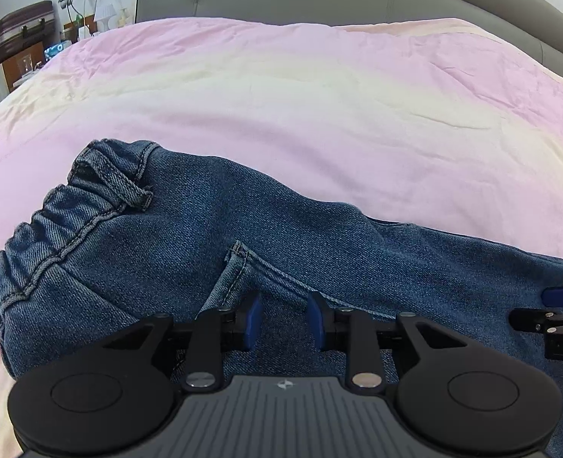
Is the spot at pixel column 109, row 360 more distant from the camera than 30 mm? Yes.
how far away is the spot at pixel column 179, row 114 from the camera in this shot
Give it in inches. Approx. 11.0 in.
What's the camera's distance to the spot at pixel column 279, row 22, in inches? Approx. 32.4 in.
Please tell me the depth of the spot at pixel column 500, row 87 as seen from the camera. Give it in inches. Approx. 15.3 in.
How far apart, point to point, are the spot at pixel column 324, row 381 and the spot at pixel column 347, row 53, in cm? Approx. 51.8 cm.
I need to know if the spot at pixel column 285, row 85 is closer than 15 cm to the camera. No.
